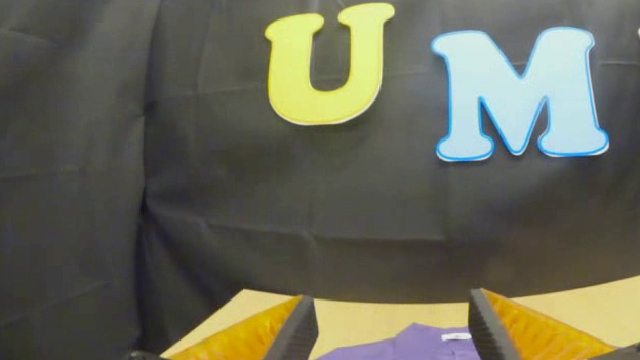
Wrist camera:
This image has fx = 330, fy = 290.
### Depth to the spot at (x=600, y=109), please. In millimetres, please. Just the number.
507

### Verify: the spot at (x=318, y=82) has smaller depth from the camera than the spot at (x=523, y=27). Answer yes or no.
No

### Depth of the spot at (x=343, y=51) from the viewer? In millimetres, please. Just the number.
791

